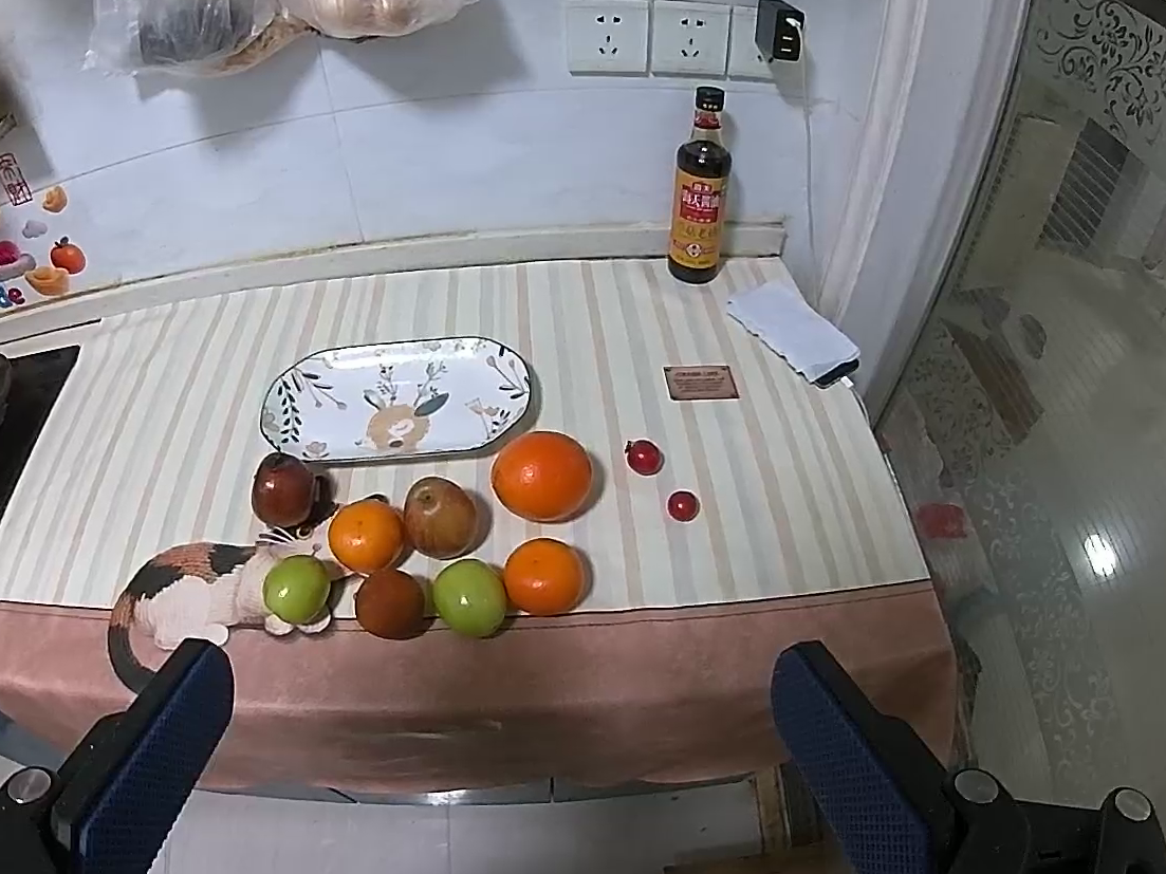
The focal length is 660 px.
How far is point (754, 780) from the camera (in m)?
1.096
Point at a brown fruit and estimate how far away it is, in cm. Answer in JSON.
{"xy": [442, 521], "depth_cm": 52.8}
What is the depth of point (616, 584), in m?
0.534
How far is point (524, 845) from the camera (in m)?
1.061
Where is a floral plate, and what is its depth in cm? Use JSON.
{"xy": [442, 396], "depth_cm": 67.2}
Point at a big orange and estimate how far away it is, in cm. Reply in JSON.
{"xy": [542, 478], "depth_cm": 54.4}
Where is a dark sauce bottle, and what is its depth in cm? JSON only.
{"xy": [701, 163], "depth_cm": 64.8}
